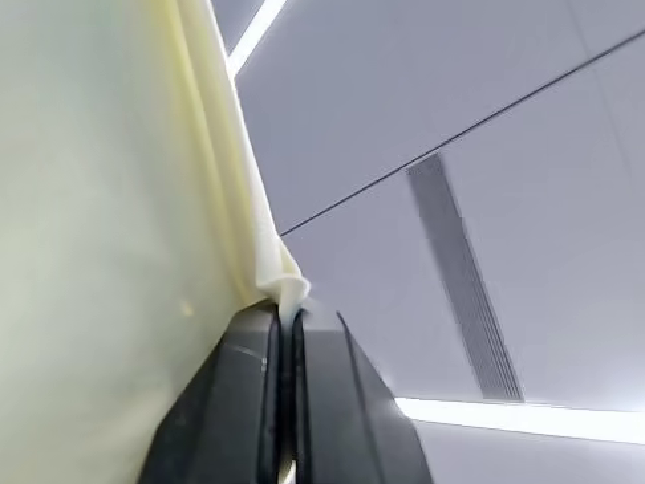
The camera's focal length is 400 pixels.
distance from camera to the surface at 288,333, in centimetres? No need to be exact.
Depth: 8 centimetres.
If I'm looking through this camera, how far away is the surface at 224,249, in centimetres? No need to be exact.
Around 9 centimetres.
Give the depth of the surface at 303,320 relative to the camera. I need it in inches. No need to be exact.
The surface at 303,320 sits about 3 inches away.
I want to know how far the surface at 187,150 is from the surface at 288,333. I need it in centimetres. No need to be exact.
I'd say 6 centimetres.
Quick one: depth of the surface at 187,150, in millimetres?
Looks like 104 millimetres.
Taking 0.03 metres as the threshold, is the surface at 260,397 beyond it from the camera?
yes
